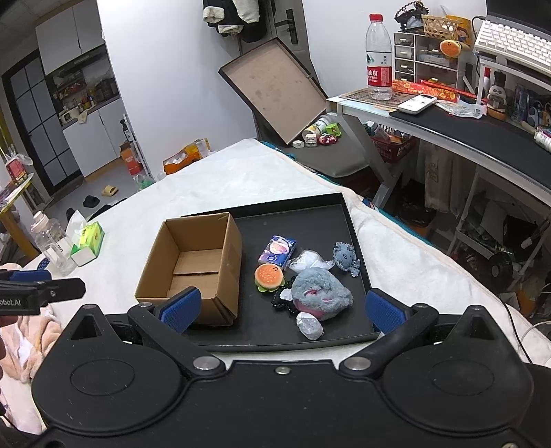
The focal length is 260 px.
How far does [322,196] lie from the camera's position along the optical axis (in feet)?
1.960

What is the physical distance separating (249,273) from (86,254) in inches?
21.46

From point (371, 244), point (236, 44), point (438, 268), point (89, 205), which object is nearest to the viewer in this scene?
point (438, 268)

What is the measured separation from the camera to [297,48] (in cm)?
112.2

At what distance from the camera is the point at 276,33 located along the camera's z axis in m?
1.169

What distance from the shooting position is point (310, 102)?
1.030 meters

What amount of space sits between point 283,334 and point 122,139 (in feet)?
9.379

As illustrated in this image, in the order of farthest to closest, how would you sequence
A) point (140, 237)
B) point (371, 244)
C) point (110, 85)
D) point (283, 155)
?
point (110, 85) > point (283, 155) > point (140, 237) > point (371, 244)

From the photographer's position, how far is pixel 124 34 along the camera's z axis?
1035 mm

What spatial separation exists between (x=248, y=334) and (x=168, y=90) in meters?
1.680

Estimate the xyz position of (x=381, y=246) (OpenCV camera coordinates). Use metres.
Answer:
(0.201, 0.042, 0.497)

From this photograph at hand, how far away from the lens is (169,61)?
133.4cm

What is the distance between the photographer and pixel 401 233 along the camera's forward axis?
1.659 feet

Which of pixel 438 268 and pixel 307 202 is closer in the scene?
pixel 438 268

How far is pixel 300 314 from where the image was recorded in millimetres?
385

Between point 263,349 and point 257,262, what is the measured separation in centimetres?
19.5

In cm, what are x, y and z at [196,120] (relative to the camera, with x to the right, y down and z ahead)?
(-62.4, -76.4, 167.1)

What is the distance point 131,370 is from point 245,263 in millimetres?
481

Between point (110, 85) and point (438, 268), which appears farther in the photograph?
point (110, 85)

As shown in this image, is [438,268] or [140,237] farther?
[140,237]

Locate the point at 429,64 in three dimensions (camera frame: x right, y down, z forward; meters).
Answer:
(0.427, -0.470, 0.544)

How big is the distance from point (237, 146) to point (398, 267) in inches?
30.29

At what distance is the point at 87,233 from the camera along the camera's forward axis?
643mm
